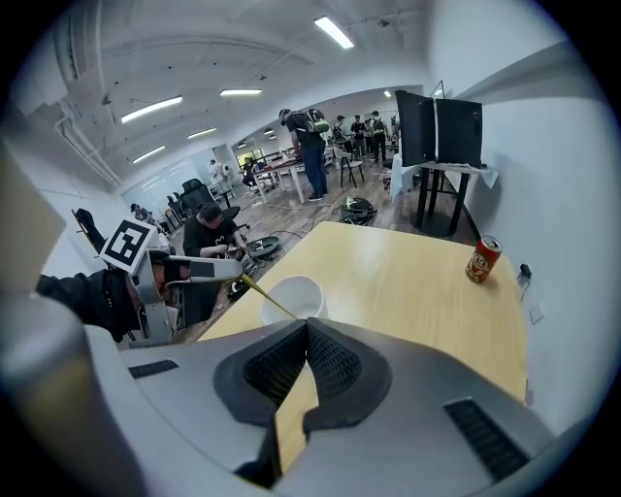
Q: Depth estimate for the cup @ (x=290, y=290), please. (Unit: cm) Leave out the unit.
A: 24.6
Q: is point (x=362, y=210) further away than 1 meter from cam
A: yes
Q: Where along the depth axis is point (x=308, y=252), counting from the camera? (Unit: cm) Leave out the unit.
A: 43.4
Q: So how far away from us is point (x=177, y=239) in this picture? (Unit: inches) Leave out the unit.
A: 136.3
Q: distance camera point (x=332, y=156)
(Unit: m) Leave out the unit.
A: 5.209
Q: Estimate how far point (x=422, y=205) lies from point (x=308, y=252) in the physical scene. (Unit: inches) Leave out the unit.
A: 57.8
